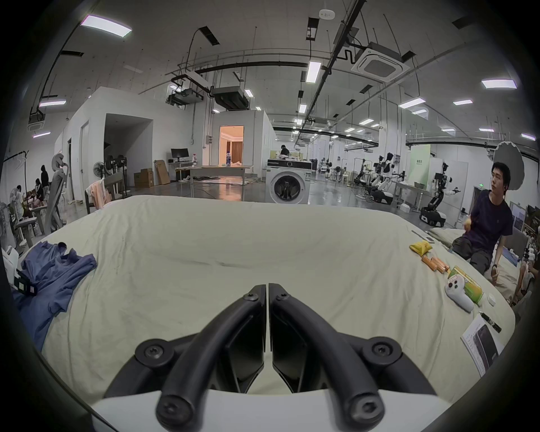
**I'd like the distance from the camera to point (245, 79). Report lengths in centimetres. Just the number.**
576.0

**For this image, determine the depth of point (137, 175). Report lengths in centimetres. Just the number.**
419.8

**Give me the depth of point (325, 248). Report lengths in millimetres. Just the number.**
472

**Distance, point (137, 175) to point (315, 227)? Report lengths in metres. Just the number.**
6.150

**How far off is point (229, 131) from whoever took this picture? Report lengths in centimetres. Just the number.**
658.2

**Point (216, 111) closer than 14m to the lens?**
Yep

